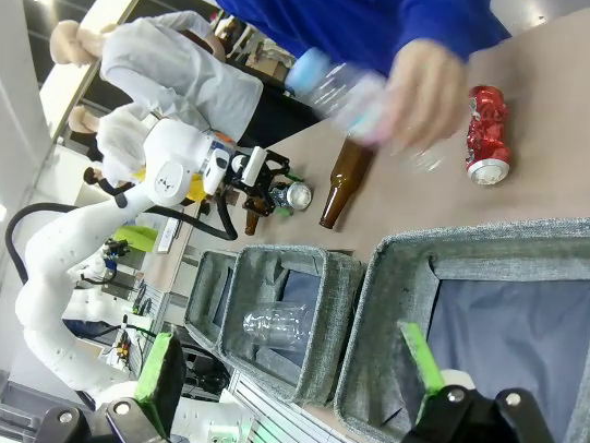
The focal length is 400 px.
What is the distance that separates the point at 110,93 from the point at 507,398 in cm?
593.3

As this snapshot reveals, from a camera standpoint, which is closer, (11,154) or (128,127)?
(128,127)

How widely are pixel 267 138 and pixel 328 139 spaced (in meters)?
0.626

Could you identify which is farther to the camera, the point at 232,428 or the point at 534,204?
the point at 232,428

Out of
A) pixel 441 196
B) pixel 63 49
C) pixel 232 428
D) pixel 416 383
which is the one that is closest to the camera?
pixel 416 383

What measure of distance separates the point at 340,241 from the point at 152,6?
5509mm

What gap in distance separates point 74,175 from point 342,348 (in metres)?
6.114

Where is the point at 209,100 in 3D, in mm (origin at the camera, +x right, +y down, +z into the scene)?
(-298, -429, 1339)

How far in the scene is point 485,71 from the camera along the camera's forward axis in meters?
0.508

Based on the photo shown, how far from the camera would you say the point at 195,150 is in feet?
2.566

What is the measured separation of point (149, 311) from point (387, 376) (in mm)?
2295

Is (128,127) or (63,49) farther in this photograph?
(128,127)

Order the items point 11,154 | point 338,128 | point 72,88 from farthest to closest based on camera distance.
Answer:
point 72,88, point 11,154, point 338,128

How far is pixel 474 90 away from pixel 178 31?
133.3cm

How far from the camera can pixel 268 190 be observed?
0.866 m

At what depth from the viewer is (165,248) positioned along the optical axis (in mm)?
2745

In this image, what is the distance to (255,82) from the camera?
142.0 cm

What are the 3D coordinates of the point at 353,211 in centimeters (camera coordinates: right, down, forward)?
(10.2, -1.8, 68.2)

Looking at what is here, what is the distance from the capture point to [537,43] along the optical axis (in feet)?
1.417

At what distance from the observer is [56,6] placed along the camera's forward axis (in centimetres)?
377.0

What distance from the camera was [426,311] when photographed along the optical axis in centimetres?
44.9

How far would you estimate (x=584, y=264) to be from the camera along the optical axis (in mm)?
293

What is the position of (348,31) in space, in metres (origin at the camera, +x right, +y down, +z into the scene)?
(0.103, -0.359, 0.686)
